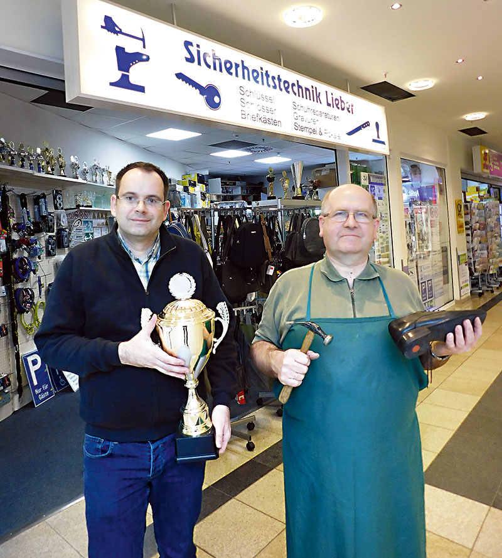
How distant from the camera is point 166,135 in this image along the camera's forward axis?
7.43 m

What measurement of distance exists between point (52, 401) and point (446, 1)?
5.14 metres

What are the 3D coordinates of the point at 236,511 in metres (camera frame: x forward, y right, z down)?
(2.41, -0.08, 1.31)

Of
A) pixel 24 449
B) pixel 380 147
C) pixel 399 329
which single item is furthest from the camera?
pixel 380 147

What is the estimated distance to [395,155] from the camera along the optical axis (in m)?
6.13

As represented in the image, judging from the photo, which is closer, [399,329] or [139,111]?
[399,329]

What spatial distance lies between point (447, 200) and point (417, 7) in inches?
209

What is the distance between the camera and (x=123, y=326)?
129 centimetres

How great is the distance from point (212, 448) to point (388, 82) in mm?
4890

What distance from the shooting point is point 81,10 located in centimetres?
205

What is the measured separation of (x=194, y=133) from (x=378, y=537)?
6.99 meters

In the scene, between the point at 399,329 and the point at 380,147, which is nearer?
the point at 399,329

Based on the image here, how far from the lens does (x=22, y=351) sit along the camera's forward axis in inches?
179

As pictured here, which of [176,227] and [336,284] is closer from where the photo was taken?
[336,284]

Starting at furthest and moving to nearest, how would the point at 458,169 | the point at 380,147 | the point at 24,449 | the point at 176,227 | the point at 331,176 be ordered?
the point at 458,169 → the point at 331,176 → the point at 380,147 → the point at 24,449 → the point at 176,227

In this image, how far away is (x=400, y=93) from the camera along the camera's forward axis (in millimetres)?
5352

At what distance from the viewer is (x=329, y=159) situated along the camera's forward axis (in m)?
10.9

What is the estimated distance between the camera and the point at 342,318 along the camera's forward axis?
1.39m

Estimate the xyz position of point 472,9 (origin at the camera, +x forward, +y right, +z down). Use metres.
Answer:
(3.32, 1.72, -2.09)

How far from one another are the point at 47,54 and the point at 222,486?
275 cm

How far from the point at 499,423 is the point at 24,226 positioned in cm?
472

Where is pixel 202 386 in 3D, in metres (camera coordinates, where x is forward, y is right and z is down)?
(2.67, -0.30, 0.67)

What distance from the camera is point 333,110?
3.72 m
